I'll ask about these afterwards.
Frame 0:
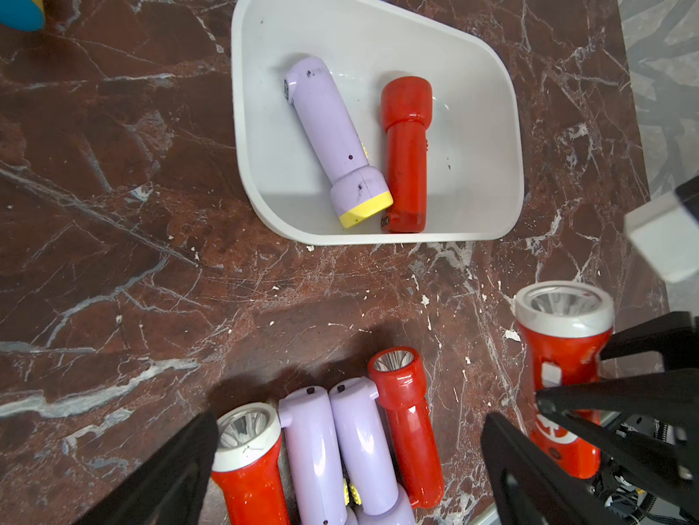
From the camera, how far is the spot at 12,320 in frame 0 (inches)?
Approximately 6.7 inches

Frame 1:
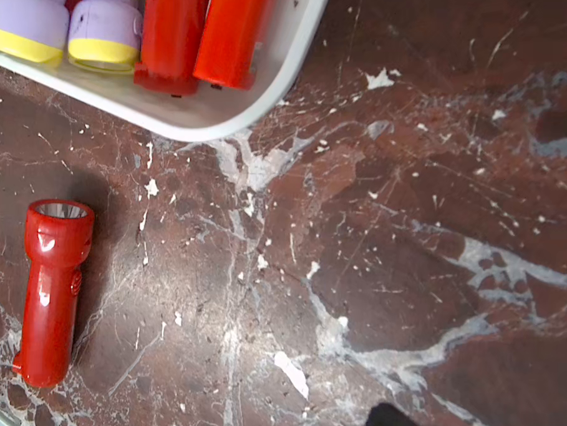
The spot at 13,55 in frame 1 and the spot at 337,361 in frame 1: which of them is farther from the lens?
The spot at 337,361 in frame 1

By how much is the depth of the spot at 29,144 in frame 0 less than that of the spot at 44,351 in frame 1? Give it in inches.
3.3 inches

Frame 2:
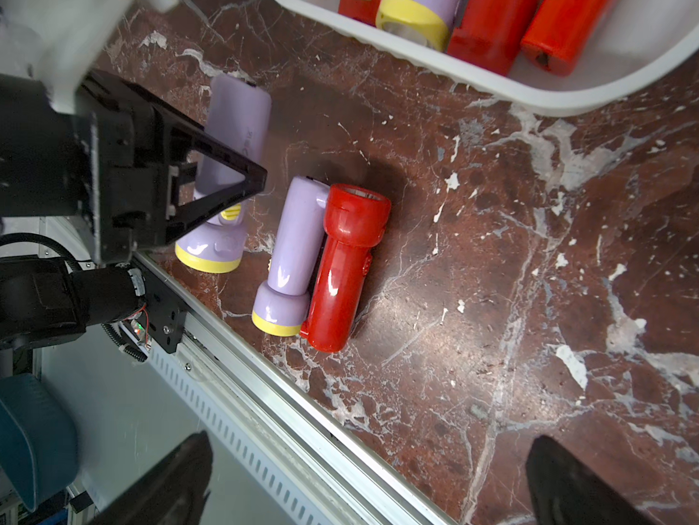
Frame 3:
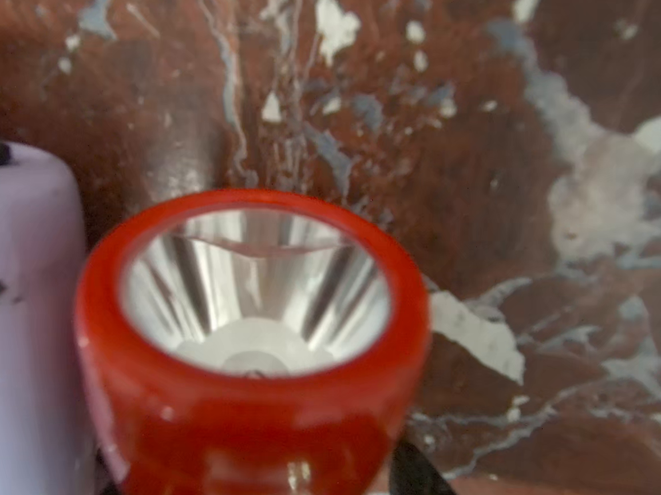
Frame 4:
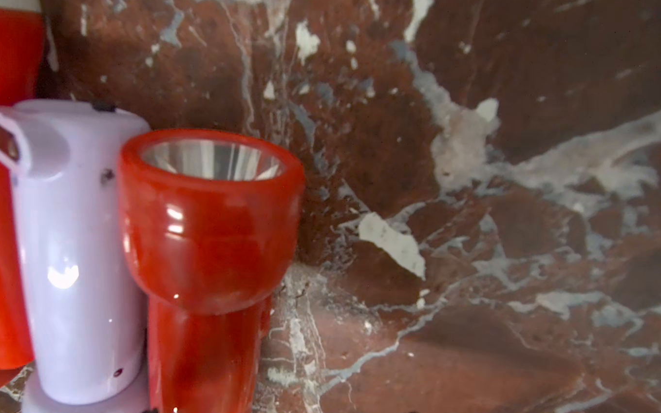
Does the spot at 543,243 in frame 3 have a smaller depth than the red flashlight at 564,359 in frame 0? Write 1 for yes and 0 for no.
1

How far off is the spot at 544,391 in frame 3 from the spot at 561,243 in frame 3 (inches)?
Approximately 1.3 inches

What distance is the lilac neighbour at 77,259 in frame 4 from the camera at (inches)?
Approximately 3.2 inches

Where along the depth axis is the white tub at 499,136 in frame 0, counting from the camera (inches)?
Approximately 11.0 inches

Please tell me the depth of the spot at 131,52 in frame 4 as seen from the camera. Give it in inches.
Approximately 3.8 inches

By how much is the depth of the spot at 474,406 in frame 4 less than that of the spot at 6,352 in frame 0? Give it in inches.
1.6 inches

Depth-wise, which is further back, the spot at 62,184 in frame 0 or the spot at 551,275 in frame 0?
The spot at 551,275 in frame 0

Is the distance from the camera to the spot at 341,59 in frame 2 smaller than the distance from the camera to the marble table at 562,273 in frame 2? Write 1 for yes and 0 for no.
0

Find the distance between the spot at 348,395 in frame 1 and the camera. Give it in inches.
Approximately 10.3 inches

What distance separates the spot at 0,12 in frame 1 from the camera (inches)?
Approximately 7.5 inches

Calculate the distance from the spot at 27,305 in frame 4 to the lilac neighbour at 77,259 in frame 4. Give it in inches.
Approximately 1.1 inches

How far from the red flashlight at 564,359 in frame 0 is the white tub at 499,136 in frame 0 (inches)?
Approximately 7.8 inches

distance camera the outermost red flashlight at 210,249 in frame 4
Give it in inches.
Approximately 2.7 inches

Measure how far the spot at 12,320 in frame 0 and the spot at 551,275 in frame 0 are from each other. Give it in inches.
Approximately 19.9 inches

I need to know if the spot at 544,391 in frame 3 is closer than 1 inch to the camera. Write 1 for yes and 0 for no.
0

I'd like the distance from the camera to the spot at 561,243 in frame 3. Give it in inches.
Approximately 3.0 inches

